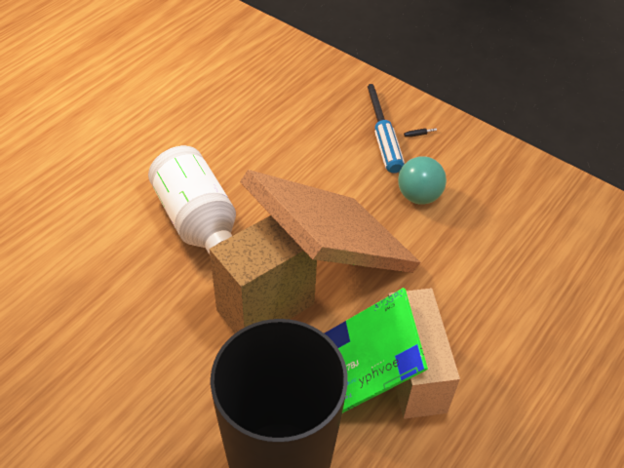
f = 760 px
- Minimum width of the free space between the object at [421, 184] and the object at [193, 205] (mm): 187 millimetres
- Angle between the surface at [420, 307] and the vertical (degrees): 90°
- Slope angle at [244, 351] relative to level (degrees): 88°
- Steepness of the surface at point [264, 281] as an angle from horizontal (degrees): 90°
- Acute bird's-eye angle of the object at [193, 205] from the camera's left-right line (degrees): 62°
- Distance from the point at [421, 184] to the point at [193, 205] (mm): 248 millimetres
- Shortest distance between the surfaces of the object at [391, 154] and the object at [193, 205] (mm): 194 millimetres
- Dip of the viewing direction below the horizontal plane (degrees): 51°
